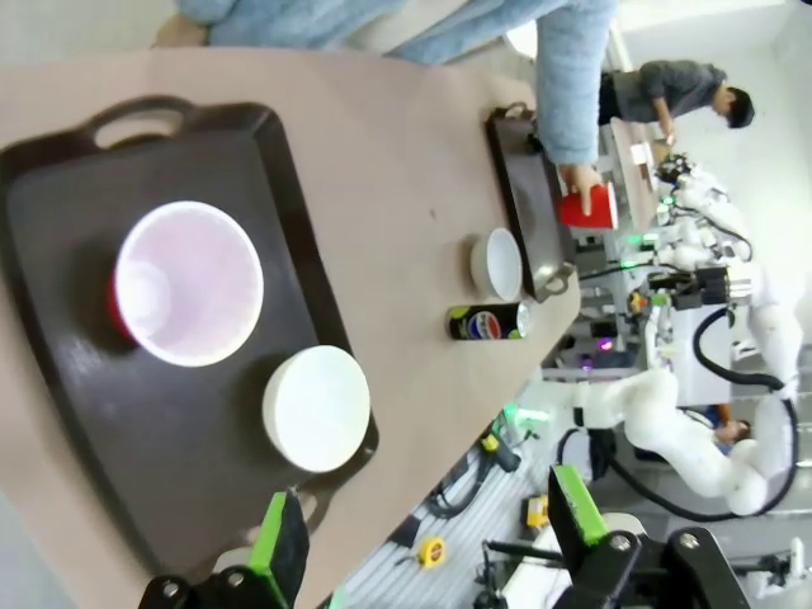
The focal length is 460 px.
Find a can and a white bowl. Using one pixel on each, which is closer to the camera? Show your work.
Can: pixel (480, 322), depth ≈ 61.4 cm
White bowl: pixel (317, 393), depth ≈ 39.5 cm
Comparison: 39.5 < 61.4
Answer: white bowl
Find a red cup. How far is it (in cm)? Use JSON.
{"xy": [604, 206], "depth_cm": 84.2}
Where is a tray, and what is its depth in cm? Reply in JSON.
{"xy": [173, 447], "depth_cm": 33.2}
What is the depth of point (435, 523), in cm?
84.5
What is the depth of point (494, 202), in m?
0.799
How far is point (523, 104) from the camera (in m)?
0.892
